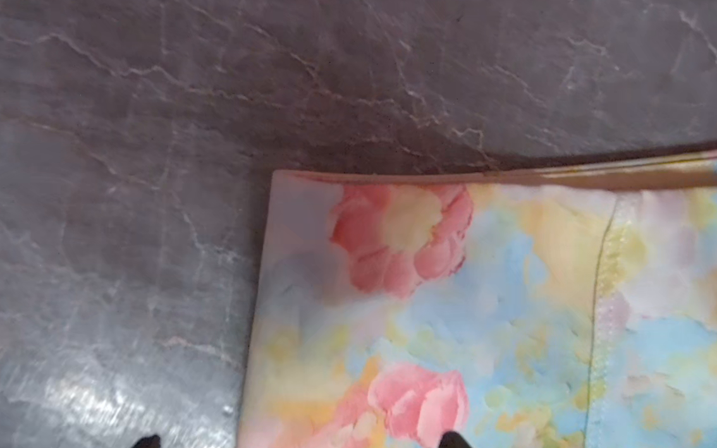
[INFO] real distance the spot at 167,229 to the spot at 160,266: 0.011m.
[INFO] depth reading for the spot at 167,229: 0.121m.
[INFO] camera proximity the spot at 167,81 vs the spot at 483,337: The spot at 167,81.
[INFO] which farther the spot at 160,266 vs the spot at 569,231: The spot at 569,231.
[INFO] the spot at 97,67 depth value: 0.110m.
[INFO] the spot at 622,215 distance from viewpoint: 0.153m.
[INFO] line length the spot at 167,81 to the spot at 569,231: 0.134m.
